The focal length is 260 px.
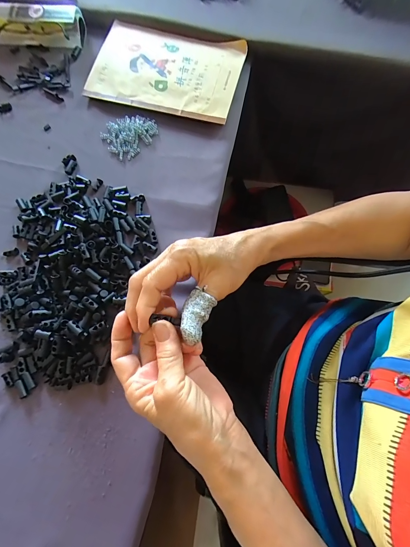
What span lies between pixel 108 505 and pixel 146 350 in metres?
0.162

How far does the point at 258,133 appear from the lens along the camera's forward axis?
572 millimetres

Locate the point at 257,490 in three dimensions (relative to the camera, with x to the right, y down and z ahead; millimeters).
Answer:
(39, 162, 197)

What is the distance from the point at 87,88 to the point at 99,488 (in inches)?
19.45

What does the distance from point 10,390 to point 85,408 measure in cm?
8.4

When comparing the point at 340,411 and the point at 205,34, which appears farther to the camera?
the point at 205,34

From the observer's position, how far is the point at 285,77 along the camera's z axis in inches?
17.02

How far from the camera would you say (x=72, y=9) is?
1.287 feet

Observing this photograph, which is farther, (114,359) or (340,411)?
(340,411)

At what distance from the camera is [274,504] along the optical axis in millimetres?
198

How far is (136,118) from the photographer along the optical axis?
1.203 ft

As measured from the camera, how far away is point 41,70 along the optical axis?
1.316ft

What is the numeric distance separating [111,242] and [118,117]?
0.192m

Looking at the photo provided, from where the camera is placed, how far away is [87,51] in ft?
1.346

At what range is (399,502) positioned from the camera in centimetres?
16.5

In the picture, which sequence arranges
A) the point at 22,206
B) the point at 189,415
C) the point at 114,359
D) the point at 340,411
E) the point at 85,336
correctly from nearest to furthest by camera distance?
the point at 189,415
the point at 114,359
the point at 340,411
the point at 85,336
the point at 22,206

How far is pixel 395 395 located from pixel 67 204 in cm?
38.1

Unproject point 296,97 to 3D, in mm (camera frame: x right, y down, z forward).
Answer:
(159, -306, 463)

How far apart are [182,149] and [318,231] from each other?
216 mm

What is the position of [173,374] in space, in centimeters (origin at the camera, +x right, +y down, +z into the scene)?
(-2.4, 7.6, 19.8)

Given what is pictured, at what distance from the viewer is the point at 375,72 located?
0.385 meters

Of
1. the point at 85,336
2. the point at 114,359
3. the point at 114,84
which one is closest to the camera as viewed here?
the point at 114,359
